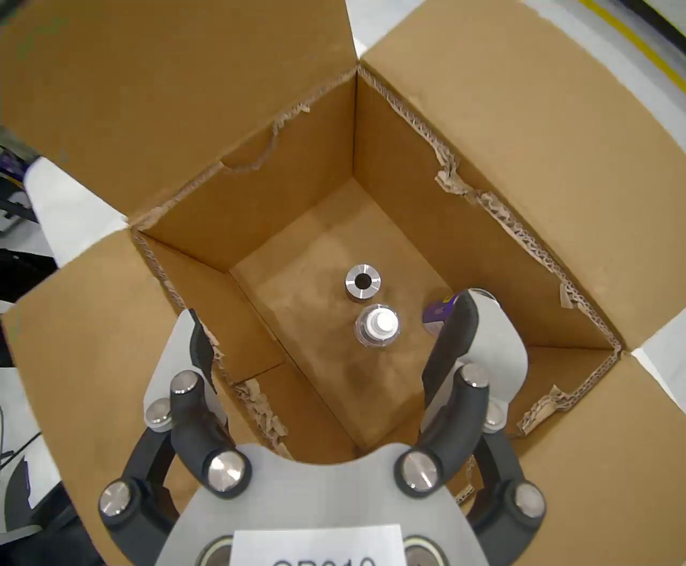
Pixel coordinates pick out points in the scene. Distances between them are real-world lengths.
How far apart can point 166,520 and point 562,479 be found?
8.41 inches

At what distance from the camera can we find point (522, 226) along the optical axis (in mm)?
184

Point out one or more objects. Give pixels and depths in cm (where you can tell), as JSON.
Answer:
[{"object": "white cap", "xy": [376, 326], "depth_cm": 21.2}, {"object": "blue spray can", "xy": [441, 311]}]

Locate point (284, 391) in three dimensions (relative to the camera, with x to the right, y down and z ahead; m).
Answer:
(-0.045, 0.104, 0.247)

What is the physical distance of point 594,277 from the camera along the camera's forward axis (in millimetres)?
171

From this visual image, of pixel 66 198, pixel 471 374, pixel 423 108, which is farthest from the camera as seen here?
pixel 66 198

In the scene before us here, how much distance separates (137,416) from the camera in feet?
0.54

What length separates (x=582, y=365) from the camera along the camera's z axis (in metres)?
0.18

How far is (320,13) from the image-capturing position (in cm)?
17.2

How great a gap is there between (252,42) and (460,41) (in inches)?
6.70

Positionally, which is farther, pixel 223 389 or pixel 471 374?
pixel 223 389

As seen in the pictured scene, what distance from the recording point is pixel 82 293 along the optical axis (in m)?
0.19

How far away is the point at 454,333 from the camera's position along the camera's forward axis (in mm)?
92

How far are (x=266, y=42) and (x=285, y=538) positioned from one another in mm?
250

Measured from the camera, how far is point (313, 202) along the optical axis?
0.35m

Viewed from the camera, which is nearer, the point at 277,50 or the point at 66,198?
the point at 277,50

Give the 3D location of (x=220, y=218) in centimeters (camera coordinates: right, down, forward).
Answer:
(-11.3, -6.4, 26.0)

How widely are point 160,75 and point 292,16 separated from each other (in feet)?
0.32
